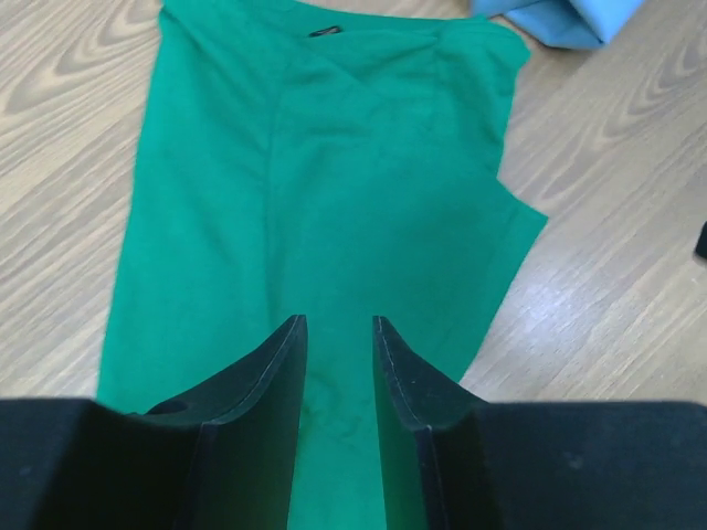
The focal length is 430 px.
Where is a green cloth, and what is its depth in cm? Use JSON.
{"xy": [315, 171], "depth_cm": 24.6}
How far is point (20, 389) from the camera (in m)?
0.237
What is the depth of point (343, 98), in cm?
24.8
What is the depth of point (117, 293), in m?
0.235
